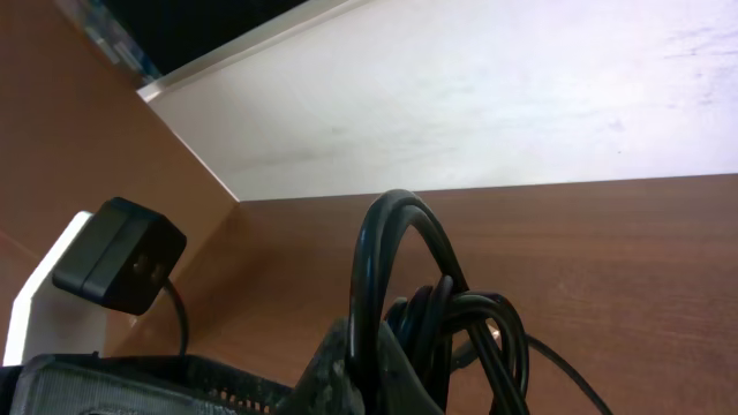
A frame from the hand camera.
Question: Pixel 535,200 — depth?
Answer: Pixel 535,200 sits about 604 mm away.

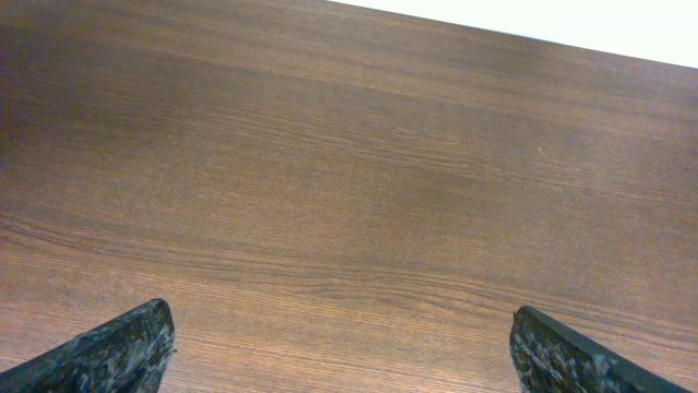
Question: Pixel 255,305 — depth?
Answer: Pixel 255,305 sits about 366 mm away.

